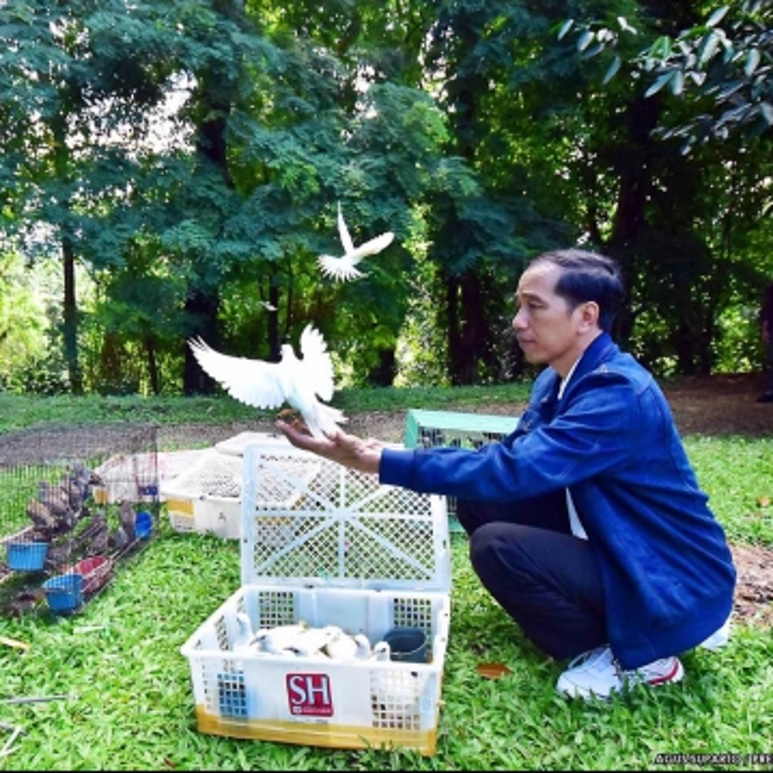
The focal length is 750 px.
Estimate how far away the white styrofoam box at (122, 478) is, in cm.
381.8
